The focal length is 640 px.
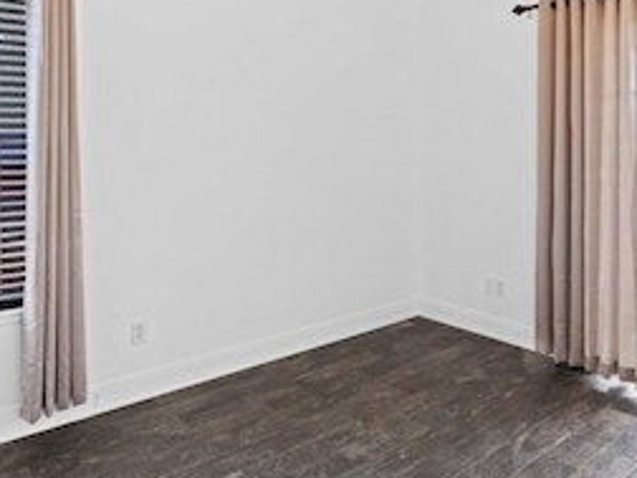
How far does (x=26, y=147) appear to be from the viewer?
3.01 metres

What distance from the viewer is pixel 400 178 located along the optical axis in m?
4.51

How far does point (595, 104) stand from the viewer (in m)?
3.21

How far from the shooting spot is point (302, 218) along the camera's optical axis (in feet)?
13.3

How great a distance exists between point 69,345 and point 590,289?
2.57m

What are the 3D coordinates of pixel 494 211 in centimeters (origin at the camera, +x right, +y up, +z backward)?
(116, 20, -409)

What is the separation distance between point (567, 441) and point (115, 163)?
246cm

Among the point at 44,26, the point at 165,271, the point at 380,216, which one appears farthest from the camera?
the point at 380,216

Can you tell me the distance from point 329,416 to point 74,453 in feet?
3.56

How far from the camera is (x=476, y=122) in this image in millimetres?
4096

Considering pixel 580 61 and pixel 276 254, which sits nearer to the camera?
pixel 580 61

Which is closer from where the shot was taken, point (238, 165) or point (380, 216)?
point (238, 165)

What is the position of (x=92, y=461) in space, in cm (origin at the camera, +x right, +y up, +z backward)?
(-89, -87, -294)

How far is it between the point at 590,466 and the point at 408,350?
149cm

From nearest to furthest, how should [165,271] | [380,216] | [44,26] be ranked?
[44,26]
[165,271]
[380,216]

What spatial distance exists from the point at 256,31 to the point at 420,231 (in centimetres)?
187

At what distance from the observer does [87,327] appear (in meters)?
3.29

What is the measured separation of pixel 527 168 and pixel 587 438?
163cm

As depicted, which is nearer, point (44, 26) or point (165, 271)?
point (44, 26)

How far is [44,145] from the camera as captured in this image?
9.52 ft

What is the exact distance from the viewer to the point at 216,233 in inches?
145

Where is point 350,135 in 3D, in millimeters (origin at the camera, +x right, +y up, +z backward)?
(229, 704, -4181)

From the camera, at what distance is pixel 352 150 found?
4.21m
